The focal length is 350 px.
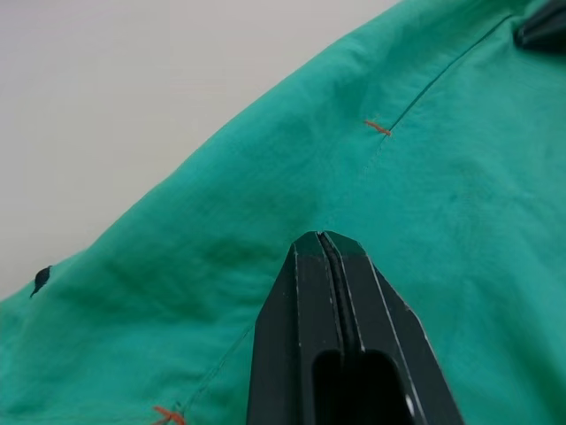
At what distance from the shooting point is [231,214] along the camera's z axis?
3.57 inches

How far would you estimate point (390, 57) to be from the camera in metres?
0.125

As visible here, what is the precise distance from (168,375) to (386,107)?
0.108 meters

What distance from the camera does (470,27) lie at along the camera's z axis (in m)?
0.147

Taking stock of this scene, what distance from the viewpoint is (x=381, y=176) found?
0.362ft

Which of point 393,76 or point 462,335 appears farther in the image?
point 393,76

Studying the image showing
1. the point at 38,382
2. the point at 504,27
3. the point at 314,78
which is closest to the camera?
the point at 38,382

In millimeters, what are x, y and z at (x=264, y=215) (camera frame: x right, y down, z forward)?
(-5, 1, 95)

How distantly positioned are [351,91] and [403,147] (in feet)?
0.084

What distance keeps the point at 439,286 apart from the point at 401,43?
0.088 meters

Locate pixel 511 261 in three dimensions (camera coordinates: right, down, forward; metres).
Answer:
(0.063, 0.014, 0.093)

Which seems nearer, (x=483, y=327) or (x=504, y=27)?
(x=483, y=327)

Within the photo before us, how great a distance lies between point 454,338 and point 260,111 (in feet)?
0.263

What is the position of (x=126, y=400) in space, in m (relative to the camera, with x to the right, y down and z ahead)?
(-0.035, 0.043, 0.078)

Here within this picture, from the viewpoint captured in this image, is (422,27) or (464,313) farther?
(422,27)

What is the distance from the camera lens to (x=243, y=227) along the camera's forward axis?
9.2 cm

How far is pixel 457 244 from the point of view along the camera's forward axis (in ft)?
0.325

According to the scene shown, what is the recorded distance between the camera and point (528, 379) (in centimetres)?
8.1

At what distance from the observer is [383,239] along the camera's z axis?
3.95 inches

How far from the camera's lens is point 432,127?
4.78 inches

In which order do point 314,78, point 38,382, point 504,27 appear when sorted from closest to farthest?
point 38,382, point 314,78, point 504,27

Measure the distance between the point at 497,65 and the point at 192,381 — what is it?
162 millimetres

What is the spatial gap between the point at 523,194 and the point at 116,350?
4.90 inches
